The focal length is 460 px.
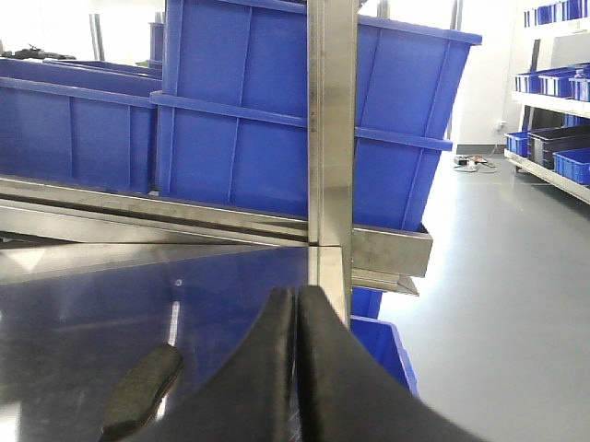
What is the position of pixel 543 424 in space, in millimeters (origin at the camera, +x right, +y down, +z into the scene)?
(744, 647, 1368)

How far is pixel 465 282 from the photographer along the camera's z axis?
2218mm

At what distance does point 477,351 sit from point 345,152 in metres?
1.389

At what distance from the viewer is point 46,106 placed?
29.56 inches

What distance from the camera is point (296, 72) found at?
26.67 inches

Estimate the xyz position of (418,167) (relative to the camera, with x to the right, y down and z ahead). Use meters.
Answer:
(0.195, -0.063, 0.712)

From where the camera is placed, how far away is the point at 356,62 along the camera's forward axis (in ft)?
1.896

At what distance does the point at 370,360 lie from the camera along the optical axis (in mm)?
86

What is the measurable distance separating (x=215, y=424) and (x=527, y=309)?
2204 mm

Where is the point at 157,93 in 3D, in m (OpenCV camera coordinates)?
(-0.206, -0.172, 0.691)

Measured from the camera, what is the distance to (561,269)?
232.9 centimetres

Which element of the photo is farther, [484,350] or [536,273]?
[536,273]

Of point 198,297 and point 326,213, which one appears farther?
point 326,213

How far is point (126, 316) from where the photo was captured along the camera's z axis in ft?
1.583

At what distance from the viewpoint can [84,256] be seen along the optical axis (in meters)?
0.632

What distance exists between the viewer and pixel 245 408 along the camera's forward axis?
67mm

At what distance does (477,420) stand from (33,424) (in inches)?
54.12

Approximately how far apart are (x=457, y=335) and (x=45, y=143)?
159.4 cm

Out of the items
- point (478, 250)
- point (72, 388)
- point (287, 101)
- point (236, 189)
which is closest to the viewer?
point (72, 388)

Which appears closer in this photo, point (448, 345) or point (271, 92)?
point (271, 92)

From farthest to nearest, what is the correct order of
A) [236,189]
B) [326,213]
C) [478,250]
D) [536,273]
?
[478,250] → [536,273] → [236,189] → [326,213]

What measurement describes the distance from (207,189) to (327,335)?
2.200 ft

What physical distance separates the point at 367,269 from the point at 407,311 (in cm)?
134.8
